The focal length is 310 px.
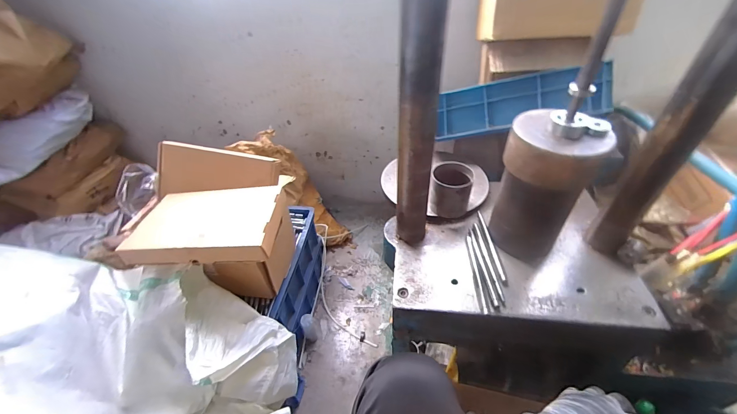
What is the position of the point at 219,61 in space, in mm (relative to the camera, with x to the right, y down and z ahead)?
(-505, -496, 1057)

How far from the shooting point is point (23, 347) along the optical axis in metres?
0.527

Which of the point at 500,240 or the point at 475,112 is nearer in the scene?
the point at 500,240

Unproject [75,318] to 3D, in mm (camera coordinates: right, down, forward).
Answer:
(-578, 220, 613)

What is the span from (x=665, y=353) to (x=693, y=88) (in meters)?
0.568

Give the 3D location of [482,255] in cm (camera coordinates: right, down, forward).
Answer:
(23.1, 9.9, 62.9)

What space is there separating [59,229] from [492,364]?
1414 millimetres

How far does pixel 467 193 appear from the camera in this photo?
2.238ft

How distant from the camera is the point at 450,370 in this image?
2.614 ft

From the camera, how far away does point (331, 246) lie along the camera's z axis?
1.220 m

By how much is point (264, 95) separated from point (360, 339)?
0.912 m

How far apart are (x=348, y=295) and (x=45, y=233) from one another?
1036mm

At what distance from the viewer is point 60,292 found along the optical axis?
0.649 m

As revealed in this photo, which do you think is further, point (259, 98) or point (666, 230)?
point (259, 98)

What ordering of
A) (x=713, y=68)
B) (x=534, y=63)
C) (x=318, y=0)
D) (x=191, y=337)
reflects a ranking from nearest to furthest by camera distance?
1. (x=713, y=68)
2. (x=191, y=337)
3. (x=534, y=63)
4. (x=318, y=0)

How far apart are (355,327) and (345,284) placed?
16.4cm

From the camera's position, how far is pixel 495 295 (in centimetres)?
55.8

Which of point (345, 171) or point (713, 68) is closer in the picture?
point (713, 68)

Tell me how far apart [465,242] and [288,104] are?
2.707ft

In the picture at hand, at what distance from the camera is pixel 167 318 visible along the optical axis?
23.75 inches

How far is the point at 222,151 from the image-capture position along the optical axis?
727 millimetres

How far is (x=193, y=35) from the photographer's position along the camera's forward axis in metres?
1.014

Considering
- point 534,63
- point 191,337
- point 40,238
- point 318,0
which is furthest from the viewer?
point 40,238
